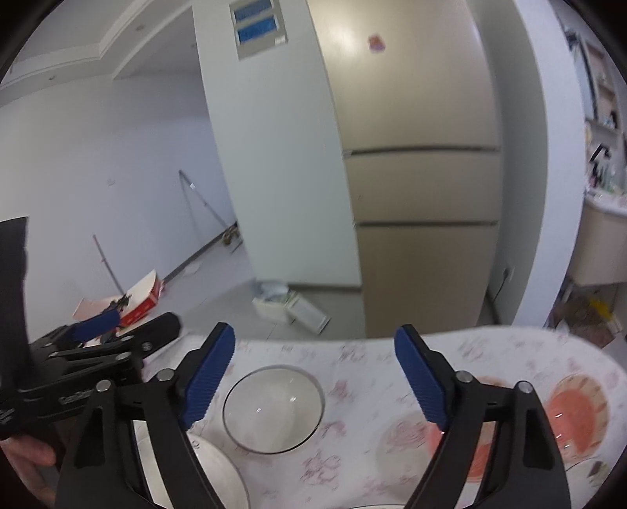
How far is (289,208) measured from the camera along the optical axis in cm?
149.1

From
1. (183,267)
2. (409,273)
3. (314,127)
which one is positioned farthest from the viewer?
(183,267)

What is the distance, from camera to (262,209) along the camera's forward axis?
5.105ft

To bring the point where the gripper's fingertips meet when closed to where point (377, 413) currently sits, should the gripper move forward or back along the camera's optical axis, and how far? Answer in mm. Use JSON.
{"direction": "forward", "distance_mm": 119}

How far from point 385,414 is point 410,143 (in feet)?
2.29

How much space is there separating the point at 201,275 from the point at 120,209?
1.14m

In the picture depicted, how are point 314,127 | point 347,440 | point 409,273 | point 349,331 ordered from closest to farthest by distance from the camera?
point 347,440
point 409,273
point 314,127
point 349,331

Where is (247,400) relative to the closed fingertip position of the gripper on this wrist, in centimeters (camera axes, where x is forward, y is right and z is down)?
(13.5, -8.5, 14.2)

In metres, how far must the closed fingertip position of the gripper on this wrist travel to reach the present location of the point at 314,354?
0.25

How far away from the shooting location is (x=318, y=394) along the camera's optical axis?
25.5 cm

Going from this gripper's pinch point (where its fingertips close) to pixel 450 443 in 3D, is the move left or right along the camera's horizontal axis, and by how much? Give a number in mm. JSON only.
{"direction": "right", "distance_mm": 39}

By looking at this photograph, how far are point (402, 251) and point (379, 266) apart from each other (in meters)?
0.11

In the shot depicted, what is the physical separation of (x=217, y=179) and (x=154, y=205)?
1.06 m

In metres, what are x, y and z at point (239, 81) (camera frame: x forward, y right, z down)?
(1.112, -0.447, -1.098)

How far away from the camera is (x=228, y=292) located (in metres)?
1.97

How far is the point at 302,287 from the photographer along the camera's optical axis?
181.5 centimetres

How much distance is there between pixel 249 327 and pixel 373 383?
4.511 ft

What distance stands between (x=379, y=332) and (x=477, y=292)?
19.15 inches

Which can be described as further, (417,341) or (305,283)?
(305,283)

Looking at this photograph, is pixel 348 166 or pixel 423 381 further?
pixel 348 166

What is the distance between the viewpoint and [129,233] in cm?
190.3

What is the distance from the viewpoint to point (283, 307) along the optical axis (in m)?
1.42

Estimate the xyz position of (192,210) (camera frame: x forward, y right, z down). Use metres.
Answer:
(2.673, -1.495, -0.642)

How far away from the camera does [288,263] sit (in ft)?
5.65

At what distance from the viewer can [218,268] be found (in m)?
2.41

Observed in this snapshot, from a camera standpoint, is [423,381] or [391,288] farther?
[391,288]

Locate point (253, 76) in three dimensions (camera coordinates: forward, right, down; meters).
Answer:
(1.075, -0.348, -1.095)
